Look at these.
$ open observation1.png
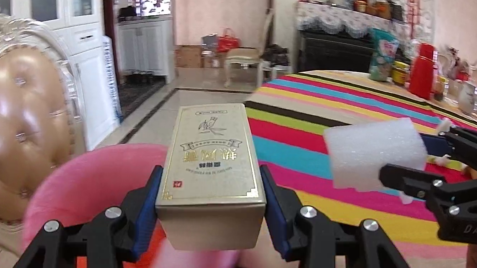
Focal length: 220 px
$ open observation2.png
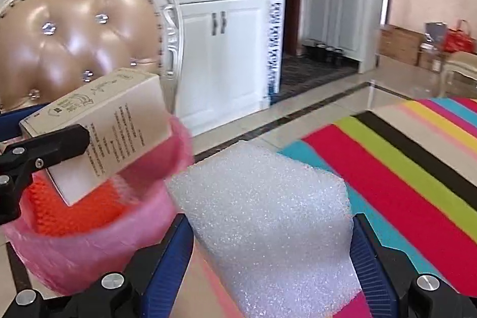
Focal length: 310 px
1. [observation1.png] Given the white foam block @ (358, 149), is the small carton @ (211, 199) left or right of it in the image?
left
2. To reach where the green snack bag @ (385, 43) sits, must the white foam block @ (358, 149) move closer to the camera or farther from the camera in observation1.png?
farther
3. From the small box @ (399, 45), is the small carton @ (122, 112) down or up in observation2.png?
down
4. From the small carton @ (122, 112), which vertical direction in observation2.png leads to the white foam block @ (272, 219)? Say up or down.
down
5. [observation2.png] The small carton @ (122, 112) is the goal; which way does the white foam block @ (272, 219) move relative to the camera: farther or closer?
farther
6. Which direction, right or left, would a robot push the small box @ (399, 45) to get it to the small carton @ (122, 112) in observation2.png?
left
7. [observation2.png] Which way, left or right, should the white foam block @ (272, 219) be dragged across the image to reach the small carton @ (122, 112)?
left
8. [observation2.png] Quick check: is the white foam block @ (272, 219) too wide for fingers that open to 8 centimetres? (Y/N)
N
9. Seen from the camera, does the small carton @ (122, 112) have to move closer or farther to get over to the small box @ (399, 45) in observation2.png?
farther
